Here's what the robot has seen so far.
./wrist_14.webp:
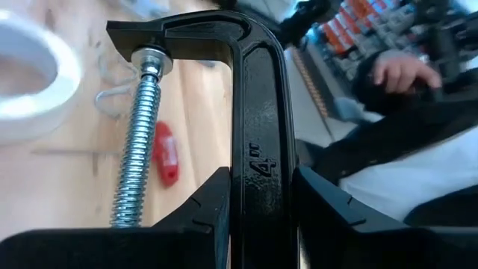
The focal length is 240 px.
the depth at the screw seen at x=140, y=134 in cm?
10.6
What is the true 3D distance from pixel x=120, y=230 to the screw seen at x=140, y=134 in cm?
7.6
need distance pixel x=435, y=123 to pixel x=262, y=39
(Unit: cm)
51.4
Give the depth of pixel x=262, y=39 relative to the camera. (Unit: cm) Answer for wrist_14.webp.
12.1
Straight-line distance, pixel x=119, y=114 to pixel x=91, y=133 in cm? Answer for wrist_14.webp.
3.9
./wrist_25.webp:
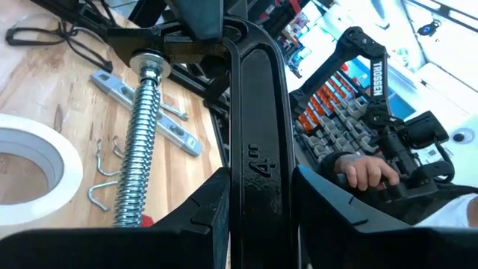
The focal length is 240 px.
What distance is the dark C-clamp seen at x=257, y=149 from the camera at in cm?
10.3
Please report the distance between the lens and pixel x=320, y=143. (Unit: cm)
332.3
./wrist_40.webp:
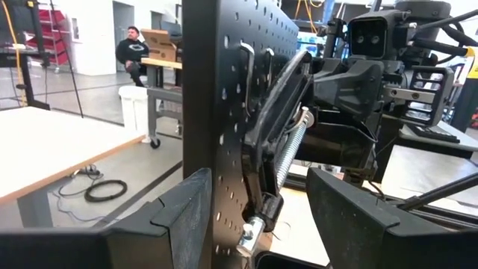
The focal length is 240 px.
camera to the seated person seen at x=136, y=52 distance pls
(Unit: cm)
289.5
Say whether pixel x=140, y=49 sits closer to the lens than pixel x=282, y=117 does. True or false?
False
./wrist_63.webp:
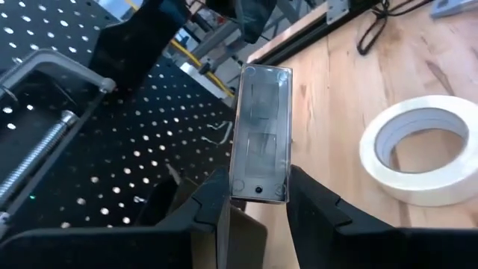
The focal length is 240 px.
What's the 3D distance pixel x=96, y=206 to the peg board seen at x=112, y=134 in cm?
8.4
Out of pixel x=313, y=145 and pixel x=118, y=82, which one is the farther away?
pixel x=313, y=145
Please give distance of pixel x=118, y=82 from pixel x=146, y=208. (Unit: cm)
15.6
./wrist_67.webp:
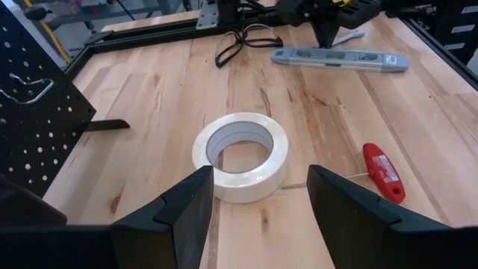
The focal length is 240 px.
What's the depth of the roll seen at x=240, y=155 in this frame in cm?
32.4
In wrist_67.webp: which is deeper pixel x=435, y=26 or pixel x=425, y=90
pixel x=435, y=26
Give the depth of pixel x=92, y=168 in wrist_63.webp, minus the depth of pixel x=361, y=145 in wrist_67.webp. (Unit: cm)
-4.3
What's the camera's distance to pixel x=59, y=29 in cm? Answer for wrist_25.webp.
40.2
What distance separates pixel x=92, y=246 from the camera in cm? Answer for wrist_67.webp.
3.6
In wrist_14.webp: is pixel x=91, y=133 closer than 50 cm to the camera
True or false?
True
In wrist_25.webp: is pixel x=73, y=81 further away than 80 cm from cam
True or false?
False
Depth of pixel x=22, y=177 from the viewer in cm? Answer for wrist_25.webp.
24.5
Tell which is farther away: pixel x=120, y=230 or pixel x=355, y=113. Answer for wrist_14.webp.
pixel x=355, y=113
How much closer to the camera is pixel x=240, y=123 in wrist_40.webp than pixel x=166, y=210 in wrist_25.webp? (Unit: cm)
19.1
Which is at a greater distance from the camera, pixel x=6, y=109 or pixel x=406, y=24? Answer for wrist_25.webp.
pixel x=406, y=24
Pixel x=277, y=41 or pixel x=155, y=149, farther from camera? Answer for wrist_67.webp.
pixel x=277, y=41
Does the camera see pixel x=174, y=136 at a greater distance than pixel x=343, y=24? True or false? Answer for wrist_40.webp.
True
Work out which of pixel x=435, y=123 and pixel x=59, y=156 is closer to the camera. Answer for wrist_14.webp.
pixel x=59, y=156
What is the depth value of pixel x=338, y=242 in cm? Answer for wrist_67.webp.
8.2
